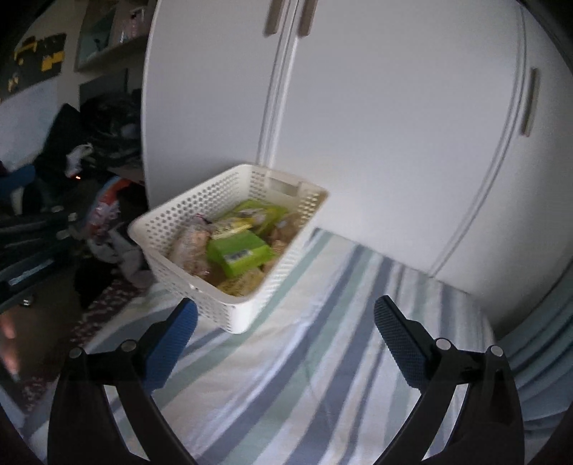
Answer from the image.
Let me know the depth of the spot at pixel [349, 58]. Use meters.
The spot at pixel [349, 58] sits about 0.268 meters away.
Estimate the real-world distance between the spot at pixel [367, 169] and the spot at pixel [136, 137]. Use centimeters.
Straight line: 93.3 centimeters.
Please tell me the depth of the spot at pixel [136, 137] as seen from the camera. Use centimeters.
Looks like 73.7 centimeters.
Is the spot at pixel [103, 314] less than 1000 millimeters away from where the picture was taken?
Yes.
